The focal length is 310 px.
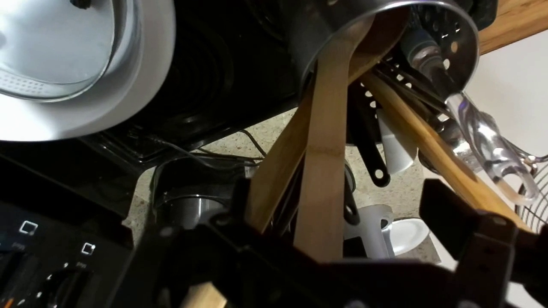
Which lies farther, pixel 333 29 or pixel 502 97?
pixel 502 97

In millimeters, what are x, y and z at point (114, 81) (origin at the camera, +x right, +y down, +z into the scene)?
(-136, -61, 264)

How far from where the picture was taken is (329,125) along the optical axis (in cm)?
17.8

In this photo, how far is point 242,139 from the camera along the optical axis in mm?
587

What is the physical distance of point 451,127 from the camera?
0.734ft

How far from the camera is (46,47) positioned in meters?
0.317

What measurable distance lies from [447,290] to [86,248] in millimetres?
411

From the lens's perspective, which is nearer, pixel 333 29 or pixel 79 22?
pixel 333 29

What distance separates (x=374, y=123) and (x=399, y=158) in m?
0.038

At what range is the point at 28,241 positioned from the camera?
325 millimetres

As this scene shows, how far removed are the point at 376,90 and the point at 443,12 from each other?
0.074 meters

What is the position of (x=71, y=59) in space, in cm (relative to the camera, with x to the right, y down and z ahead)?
(-20.7, -9.6, 31.7)

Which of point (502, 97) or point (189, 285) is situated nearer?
point (189, 285)

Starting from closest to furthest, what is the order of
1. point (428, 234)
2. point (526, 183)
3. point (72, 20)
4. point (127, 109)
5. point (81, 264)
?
point (526, 183) → point (127, 109) → point (72, 20) → point (81, 264) → point (428, 234)

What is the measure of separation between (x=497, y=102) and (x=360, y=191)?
97.5 centimetres

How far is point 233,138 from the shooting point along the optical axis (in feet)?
1.902

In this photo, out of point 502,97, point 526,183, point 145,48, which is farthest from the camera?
point 502,97

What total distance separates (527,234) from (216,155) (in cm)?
51.6

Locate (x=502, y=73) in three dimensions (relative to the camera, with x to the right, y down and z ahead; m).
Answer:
(1.044, -0.377, 1.454)

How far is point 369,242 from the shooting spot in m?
0.855

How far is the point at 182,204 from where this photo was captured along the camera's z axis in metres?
0.526

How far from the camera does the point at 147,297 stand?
0.263ft

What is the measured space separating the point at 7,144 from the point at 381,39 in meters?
0.407
